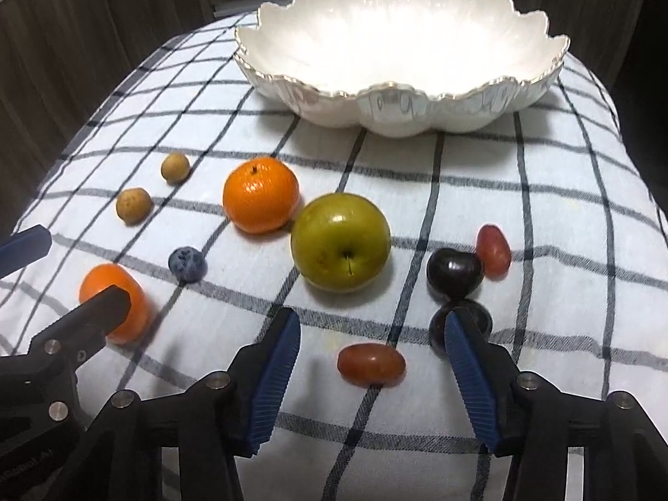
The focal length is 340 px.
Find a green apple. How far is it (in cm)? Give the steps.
Pixel: (338, 235)
Edges: (290, 242), (390, 242)
Apparent size = 390 − 290 = 100 px
Physical size ≈ 4.5 cm
Depth = focal length × physical size ÷ apparent size = 340 × 4.5 ÷ 100 = 15.3 cm
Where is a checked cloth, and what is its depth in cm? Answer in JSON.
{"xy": [385, 475], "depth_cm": 11.6}
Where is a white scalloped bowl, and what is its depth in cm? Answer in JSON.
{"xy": [397, 57], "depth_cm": 32.2}
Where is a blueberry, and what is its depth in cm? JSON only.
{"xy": [188, 265], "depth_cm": 17.1}
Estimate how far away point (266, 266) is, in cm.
18.4
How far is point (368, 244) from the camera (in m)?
0.150
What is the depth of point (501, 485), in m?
0.108
